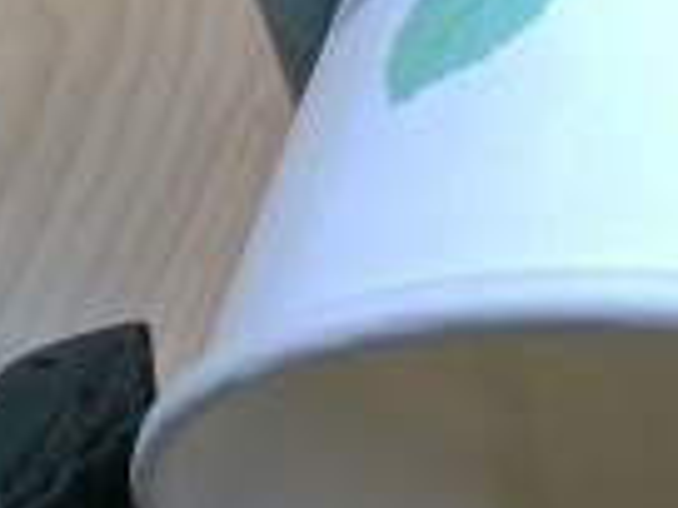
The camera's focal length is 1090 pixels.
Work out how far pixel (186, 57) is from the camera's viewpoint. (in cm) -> 32.7 centimeters
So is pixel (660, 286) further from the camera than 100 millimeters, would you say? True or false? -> False
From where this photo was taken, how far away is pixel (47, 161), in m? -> 0.293 meters
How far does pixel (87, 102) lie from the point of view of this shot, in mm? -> 309 millimeters
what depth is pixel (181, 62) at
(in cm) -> 32.6 centimeters
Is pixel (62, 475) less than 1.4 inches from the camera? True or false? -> False
